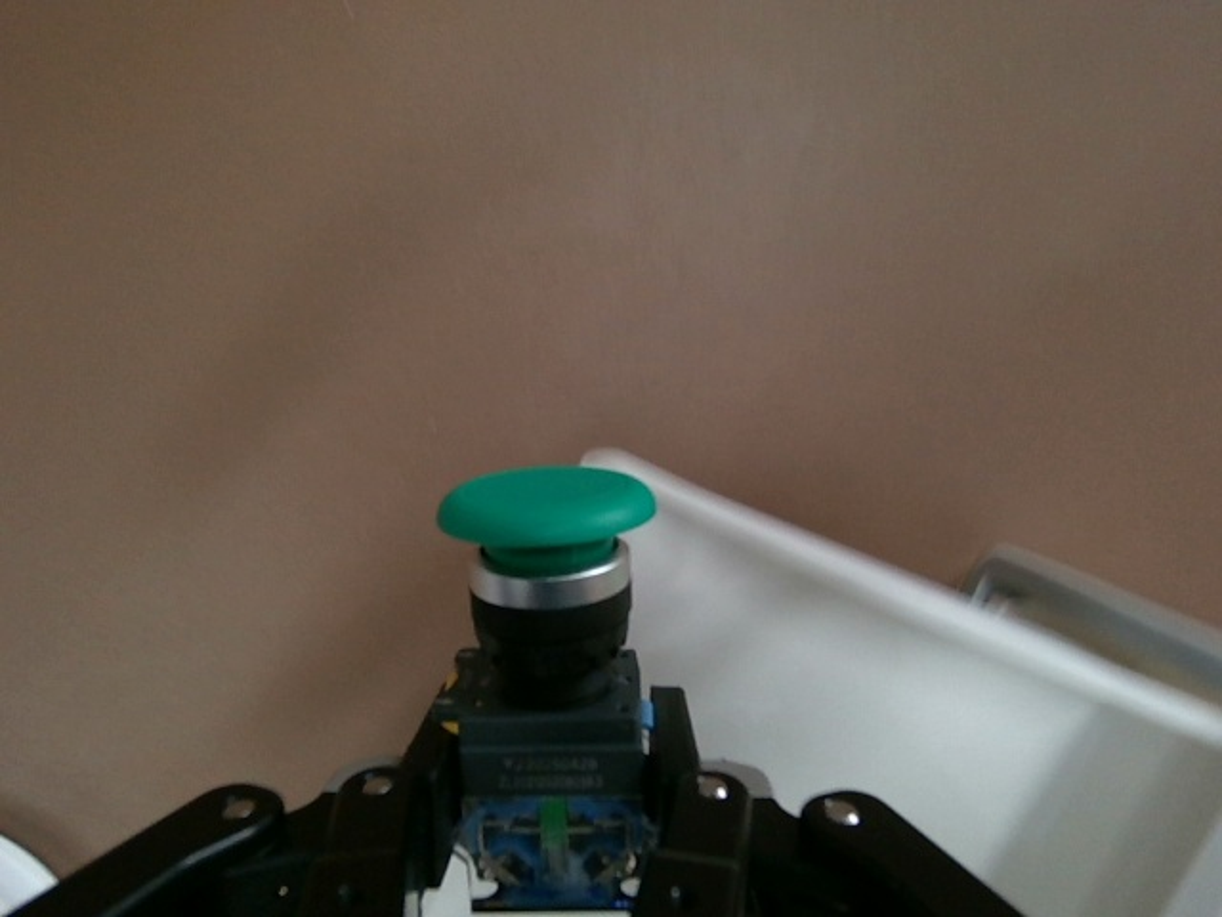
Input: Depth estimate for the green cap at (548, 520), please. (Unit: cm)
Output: 12.2 centimetres
